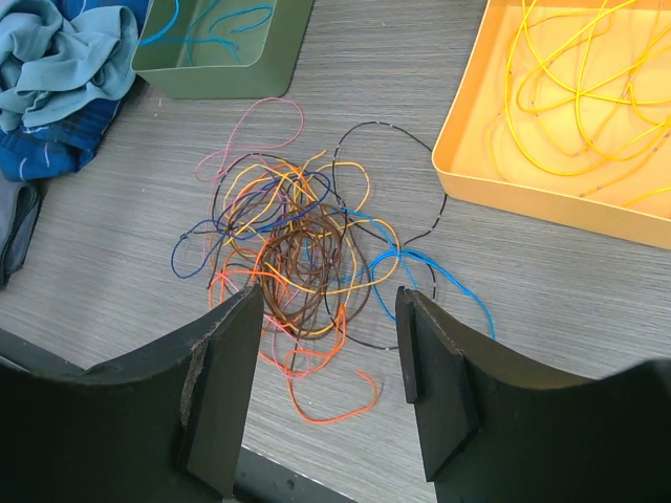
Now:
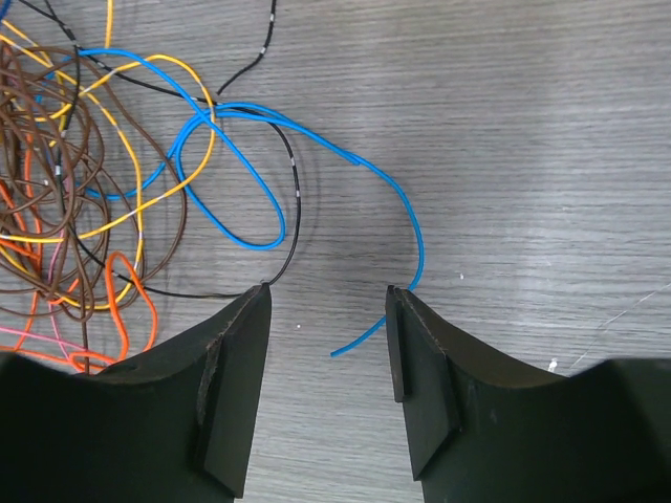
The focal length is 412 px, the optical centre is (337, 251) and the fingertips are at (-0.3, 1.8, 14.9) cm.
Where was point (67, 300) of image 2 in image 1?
[291, 325]
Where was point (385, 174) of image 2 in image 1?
[481, 303]
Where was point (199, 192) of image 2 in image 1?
[379, 288]
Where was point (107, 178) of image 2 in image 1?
[334, 270]
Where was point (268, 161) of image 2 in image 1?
[420, 282]
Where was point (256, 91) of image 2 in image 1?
[422, 247]
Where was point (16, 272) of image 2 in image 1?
[267, 303]
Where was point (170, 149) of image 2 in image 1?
[369, 263]
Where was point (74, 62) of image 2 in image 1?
[337, 213]
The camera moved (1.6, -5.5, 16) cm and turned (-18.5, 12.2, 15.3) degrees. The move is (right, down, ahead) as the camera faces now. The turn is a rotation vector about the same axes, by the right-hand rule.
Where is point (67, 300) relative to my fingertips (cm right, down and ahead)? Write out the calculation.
In image 1: (291, 325)
Lens distortion: small
With the camera's turn undone = (291, 325) rotated by (18.5, -12.2, -15.3) degrees = (204, 214)
Disparity in x = 204 - 67 = 137 px
Pixels from centre = 204 - 337 = -133 px
Depth = (focal length * move right - pixels from centre * move ahead) / disparity = (412 * 1.6 - (-133) * 16) / 137 = (659.2 - (-2128)) / 137 = 2787.2 / 137 = 20.3 cm
Right of the camera = (x - centre x) * depth / focal length = (67 - 337) * 20.3 / 412 = -13.3 cm
Down from the camera = (y - centre y) * depth / focal length = (300 - 251) * 20.3 / 412 = 2.4 cm
From the fingertips = (right, down, depth) - fingertips = (-13.3, 2.4, 20.3) - (-0.3, 1.8, 14.9) = (-13.0, 0.6, 5.4) cm
Between the fingers? no
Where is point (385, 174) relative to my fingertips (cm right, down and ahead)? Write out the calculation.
In image 1: (481, 303)
Lens distortion: small
With the camera's turn undone = (481, 303) rotated by (18.5, -12.2, -15.3) degrees = (381, 143)
Disparity in y = 143 - 174 = -31 px
Pixels from centre = 143 - 251 = -108 px
Depth = (focal length * move down - pixels from centre * move ahead) / disparity = (412 * (-5.5) - (-108) * 16) / (-31) = (-2266 - (-1728)) / (-31) = -538 / (-31) = 17.4 cm
Right of the camera = (x - centre x) * depth / focal length = (385 - 337) * 17.4 / 412 = 2.0 cm
Down from the camera = (y - centre y) * depth / focal length = (174 - 251) * 17.4 / 412 = -3.3 cm
From the fingertips = (right, down, depth) - fingertips = (2.0, -3.3, 17.4) - (-0.3, 1.8, 14.9) = (2.3, -5.1, 2.5) cm
Between the fingers? no
